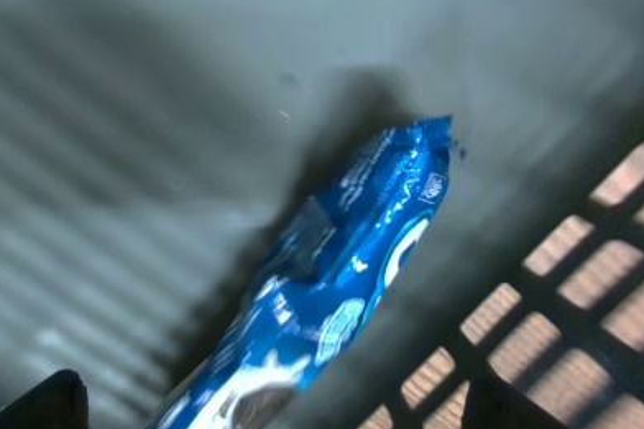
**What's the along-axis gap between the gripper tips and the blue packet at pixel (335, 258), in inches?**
3.2

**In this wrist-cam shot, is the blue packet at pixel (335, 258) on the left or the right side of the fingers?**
right

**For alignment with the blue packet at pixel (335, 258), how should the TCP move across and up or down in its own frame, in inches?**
right: 0.9, down: 0.8

